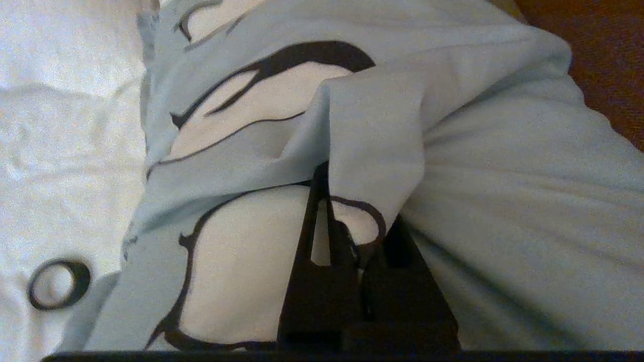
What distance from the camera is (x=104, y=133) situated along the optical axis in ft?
1.544

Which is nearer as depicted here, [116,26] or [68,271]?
[68,271]

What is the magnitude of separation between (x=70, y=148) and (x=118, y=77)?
0.405 ft

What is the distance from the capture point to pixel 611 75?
326 millimetres

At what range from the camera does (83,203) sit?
0.419 meters

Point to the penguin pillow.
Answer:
[453,201]

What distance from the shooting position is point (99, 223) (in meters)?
0.407

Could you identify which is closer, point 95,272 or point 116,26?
point 95,272

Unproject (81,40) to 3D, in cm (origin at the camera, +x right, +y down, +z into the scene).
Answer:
(-34.0, -20.0, 46.0)

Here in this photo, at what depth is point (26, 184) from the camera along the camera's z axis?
1.403 feet

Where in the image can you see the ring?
(58,283)

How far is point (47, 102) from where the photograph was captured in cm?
48.7

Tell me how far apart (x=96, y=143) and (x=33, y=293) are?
0.205 meters

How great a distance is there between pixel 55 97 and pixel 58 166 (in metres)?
0.124

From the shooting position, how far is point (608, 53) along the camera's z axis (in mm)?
326

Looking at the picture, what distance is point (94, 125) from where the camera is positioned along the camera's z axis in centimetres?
47.5

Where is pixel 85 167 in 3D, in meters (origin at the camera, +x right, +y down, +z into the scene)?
(-0.322, -0.021, 0.443)

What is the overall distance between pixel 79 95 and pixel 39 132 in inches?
2.96
